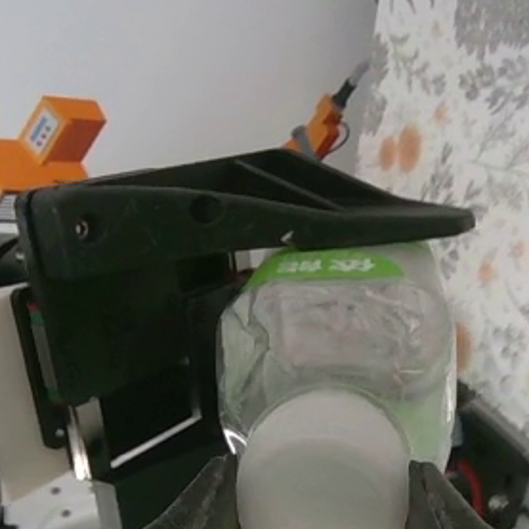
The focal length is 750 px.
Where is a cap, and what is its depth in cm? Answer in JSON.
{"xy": [325, 459], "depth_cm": 13.2}
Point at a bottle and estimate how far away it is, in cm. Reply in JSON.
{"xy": [338, 338], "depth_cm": 16.7}
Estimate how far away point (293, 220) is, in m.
0.214
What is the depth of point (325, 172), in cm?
25.3
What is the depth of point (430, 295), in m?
0.181
